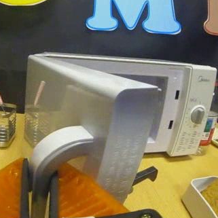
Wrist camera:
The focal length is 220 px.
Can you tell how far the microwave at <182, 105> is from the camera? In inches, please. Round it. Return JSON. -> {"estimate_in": 19}
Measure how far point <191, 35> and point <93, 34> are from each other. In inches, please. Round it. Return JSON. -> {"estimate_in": 15}
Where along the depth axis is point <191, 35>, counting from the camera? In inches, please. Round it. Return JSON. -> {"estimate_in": 30}
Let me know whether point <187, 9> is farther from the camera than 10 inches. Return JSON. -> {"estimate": true}
